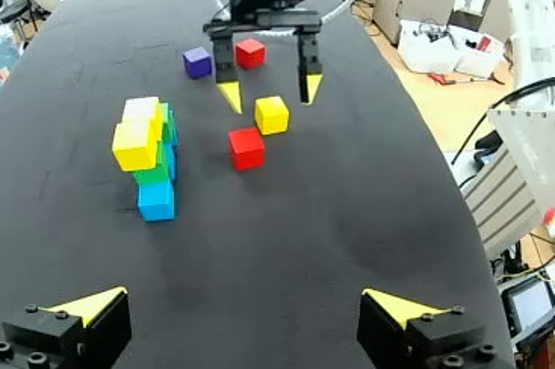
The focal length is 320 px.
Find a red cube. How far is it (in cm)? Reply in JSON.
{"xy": [247, 141], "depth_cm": 32.8}
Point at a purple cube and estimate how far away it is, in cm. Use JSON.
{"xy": [195, 58], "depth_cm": 41.3}
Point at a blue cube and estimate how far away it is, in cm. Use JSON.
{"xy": [156, 197], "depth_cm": 28.7}
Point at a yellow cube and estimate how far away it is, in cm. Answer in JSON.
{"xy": [135, 144], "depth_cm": 25.1}
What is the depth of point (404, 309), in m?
0.085
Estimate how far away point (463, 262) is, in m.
0.275
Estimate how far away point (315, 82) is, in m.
0.353
